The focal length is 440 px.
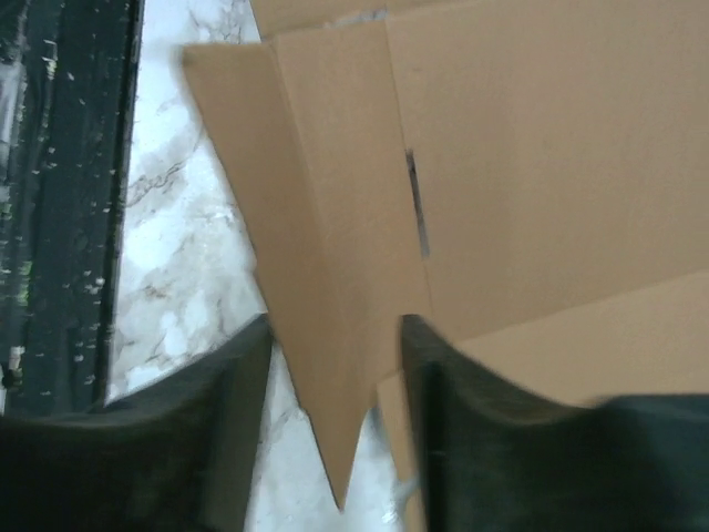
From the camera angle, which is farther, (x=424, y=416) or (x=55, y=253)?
(x=55, y=253)

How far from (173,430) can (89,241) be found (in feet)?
0.802

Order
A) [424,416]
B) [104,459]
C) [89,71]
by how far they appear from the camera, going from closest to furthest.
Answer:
[104,459] < [424,416] < [89,71]

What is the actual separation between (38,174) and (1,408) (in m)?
0.138

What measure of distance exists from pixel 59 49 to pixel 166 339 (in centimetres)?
20.1

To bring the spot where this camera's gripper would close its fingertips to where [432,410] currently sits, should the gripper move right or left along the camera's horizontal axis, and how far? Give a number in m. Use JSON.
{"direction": "right", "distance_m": 0.022}

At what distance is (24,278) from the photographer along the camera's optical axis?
255mm

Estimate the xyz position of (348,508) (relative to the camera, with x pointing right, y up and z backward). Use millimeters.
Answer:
(-5, -139, -252)

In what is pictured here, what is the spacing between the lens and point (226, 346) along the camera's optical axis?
11.2cm

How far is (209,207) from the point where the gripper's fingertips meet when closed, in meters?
0.159

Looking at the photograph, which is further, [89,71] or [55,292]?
[89,71]

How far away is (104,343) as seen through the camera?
0.254 metres

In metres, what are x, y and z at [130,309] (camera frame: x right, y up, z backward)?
(-0.135, -0.025, -0.258)

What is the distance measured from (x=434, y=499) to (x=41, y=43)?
0.347m

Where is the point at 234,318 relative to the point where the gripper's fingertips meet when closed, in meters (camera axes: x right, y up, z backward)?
(-0.067, -0.012, -0.114)

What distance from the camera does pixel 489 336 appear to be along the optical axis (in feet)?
0.892

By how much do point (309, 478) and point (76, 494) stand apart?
0.228 meters

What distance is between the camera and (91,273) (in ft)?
0.851

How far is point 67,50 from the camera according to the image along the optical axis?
279 mm

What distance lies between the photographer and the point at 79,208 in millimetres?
264

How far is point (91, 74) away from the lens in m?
0.278

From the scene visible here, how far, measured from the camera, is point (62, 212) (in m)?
0.263

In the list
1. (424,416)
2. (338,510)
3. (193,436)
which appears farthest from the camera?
(338,510)

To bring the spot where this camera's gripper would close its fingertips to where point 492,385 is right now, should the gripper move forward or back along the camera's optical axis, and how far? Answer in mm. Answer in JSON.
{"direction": "back", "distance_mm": 64}

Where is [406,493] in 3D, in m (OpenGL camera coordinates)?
(0.029, -0.133, -0.256)

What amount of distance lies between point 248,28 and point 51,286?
20.8cm
